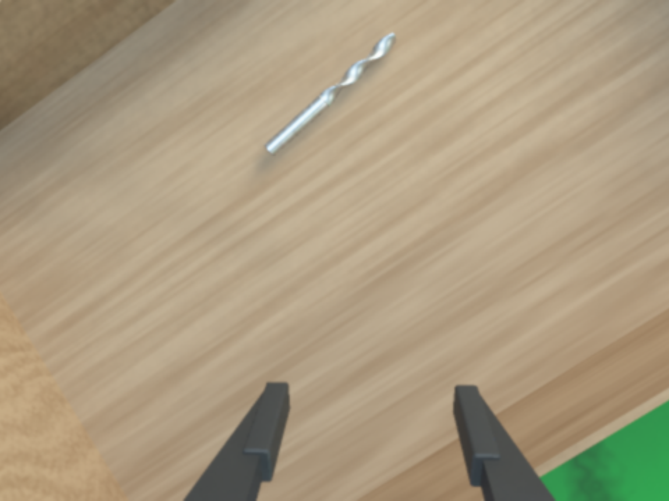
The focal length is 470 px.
Checking: how far is the surface at (212, 35) from the tray located at (350, 251)? Answer in inches. Roughly is fine.
Answer: 4 inches
So how far away from us is the tray located at (350, 251) in this picture? Answer in inches. Roughly is fine.
Answer: 7 inches
how far between the surface at (358, 290) and the surface at (413, 252)
Answer in inches. Roughly is fine.
Answer: 1 inch
How far does the surface at (623, 251) sit from the surface at (148, 379)? Answer in inches. Roughly is fine.
Answer: 7 inches
From the surface at (650, 425), how far is the surface at (81, 415)? Answer in inches. Roughly is fine.
Answer: 9 inches
distance from camera to the surface at (650, 425)? Answer in inches. Roughly is fine.
Answer: 6 inches
From the camera's viewpoint, is the surface at (81, 415) closer in than the surface at (623, 251)?
Answer: No
Depth of the surface at (358, 290) from the viewer? Answer in inches. Roughly is fine.
Answer: 7 inches
